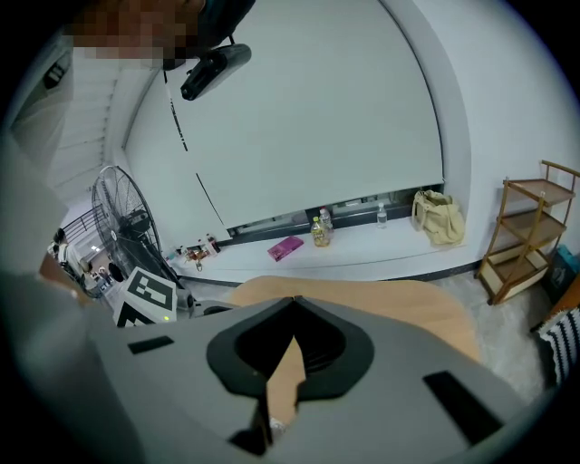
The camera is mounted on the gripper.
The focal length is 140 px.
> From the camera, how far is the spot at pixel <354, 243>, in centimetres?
79.5 centimetres
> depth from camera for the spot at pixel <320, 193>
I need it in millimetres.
818 millimetres
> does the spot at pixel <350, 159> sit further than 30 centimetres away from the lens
yes
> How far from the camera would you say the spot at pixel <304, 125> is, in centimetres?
64.4 centimetres
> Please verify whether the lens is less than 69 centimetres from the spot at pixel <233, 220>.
no
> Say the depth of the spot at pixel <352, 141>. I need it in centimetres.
62.1 centimetres
